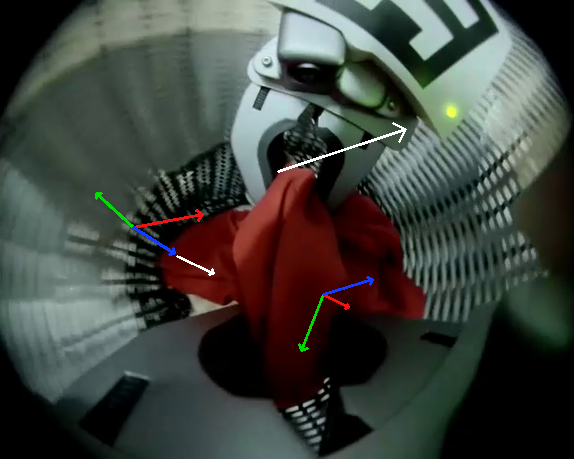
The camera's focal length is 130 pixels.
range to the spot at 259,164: 0.089 m
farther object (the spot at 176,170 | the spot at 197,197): the spot at 197,197
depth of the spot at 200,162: 0.162 m
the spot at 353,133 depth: 0.063 m
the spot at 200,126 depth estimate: 0.128 m
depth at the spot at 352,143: 0.068 m
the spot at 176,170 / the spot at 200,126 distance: 0.066 m
